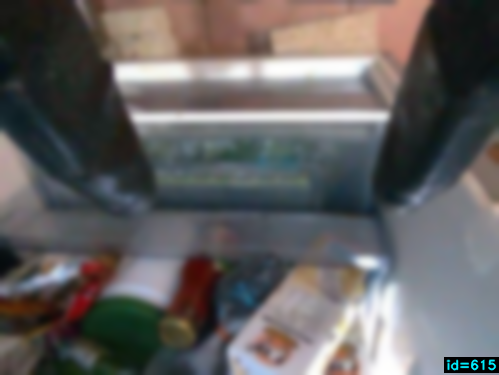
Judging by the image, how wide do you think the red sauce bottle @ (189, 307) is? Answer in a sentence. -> Width-wise, the red sauce bottle @ (189, 307) comes in at 3.6 centimeters.
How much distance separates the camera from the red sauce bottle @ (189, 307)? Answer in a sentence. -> From the lens, the red sauce bottle @ (189, 307) is about 35.0 centimeters away.
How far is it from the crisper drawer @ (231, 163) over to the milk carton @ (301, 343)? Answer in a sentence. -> Taking depth into account, the crisper drawer @ (231, 163) and the milk carton @ (301, 343) are 25.0 centimeters apart.
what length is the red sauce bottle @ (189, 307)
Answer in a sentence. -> A ruler laid along the red sauce bottle @ (189, 307) would read about 9.5 centimeters.
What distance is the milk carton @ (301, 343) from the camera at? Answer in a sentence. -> The estimated depth of the milk carton @ (301, 343) from the camera is 30.2 centimeters.
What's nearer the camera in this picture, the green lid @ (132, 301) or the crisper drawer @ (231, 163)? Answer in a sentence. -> Of the green lid @ (132, 301) and the crisper drawer @ (231, 163), the shallower in depth is the green lid.
